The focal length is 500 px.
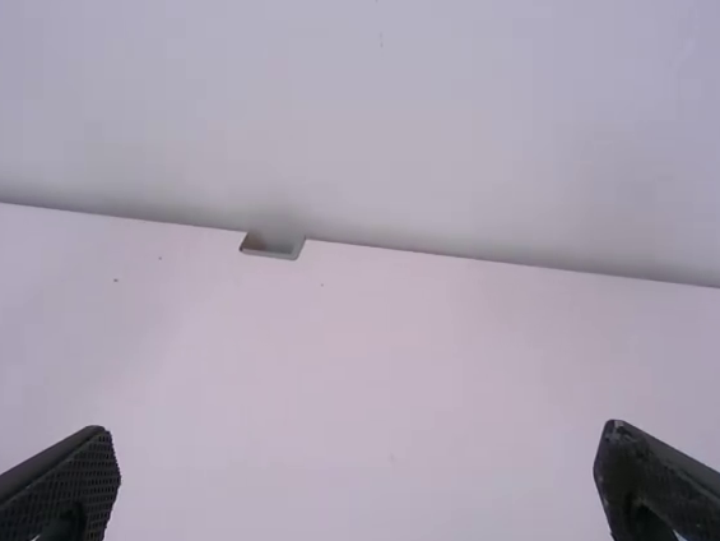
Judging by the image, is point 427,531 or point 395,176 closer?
point 427,531

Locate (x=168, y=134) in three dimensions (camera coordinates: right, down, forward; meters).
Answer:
(-0.190, -0.135, 0.492)

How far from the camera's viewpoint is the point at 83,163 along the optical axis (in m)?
0.55

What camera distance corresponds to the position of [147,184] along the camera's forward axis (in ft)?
1.80

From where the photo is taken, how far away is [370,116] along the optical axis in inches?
16.82

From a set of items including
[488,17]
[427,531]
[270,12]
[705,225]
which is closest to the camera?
[427,531]

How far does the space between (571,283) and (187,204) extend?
40.9 cm

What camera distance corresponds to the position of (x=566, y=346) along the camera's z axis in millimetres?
416

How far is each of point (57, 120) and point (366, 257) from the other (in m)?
0.35

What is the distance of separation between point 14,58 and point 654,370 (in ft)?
2.08

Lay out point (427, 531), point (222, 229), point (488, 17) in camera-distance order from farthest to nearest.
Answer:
point (222, 229), point (488, 17), point (427, 531)

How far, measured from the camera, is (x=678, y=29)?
32.7cm

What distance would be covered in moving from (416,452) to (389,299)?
0.477 ft

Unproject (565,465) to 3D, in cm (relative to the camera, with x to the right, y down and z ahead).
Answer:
(14.3, 13.6, 35.0)

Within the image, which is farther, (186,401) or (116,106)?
(116,106)

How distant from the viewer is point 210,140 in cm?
48.6

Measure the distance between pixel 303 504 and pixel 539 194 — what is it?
0.32 meters

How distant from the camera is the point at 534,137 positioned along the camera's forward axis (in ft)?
1.33

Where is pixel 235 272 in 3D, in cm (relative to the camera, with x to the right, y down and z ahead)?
(-12.4, 0.2, 49.6)

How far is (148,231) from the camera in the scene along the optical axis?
547mm

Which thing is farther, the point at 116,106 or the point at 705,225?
the point at 116,106

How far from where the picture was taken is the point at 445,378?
1.317 ft

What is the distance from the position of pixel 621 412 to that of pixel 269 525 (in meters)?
0.27
